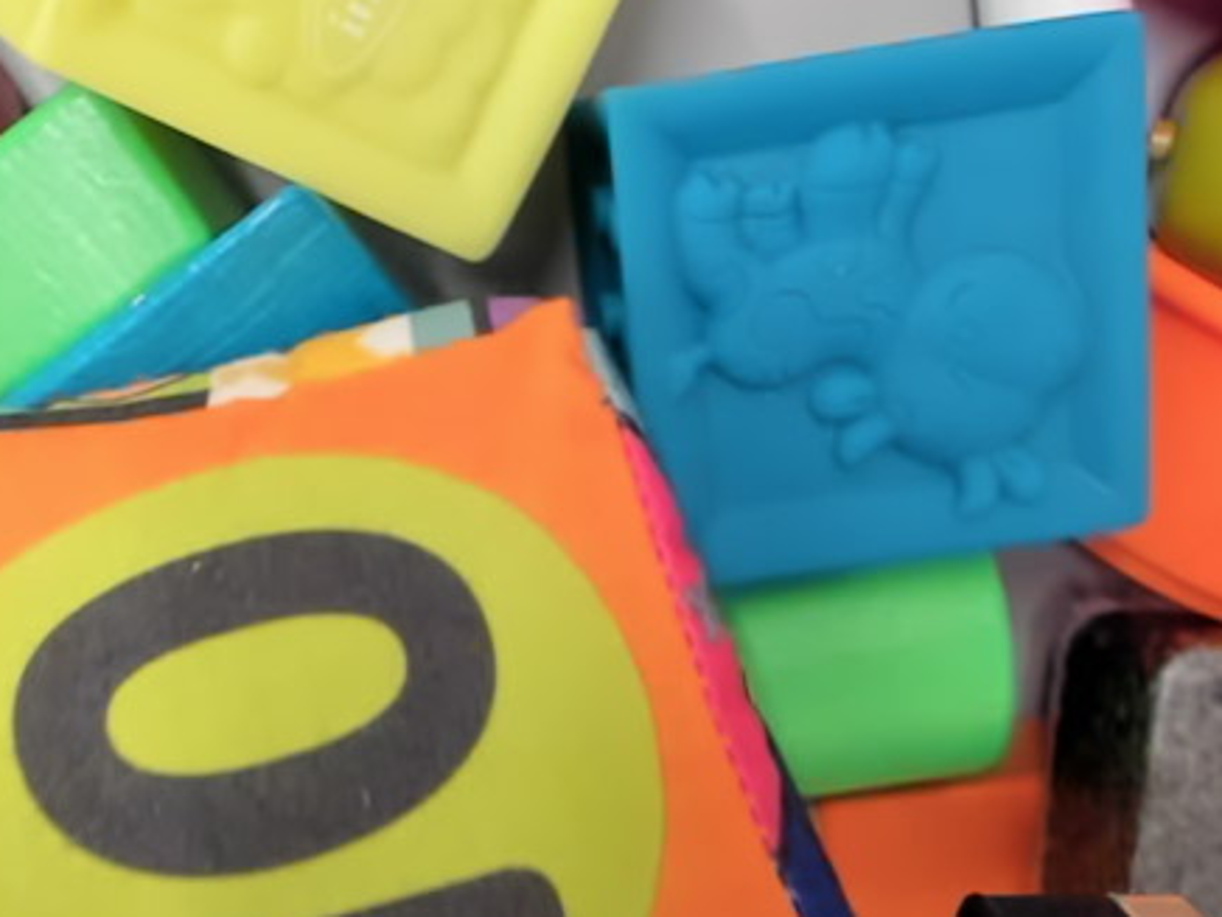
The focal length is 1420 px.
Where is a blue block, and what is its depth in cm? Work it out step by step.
Location: (867, 287)
Opposite edges: (848, 53), (920, 555)
Size in the image = √((920 − 848)² + (555 − 53)²) = 507 px
Real size ≈ 5.4 cm
Depth = focal length × real size ÷ size in the image = 1420 × 5.4 ÷ 507 = 15.1 cm
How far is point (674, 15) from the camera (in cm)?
19.4
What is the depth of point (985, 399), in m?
0.155
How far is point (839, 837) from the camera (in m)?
0.206
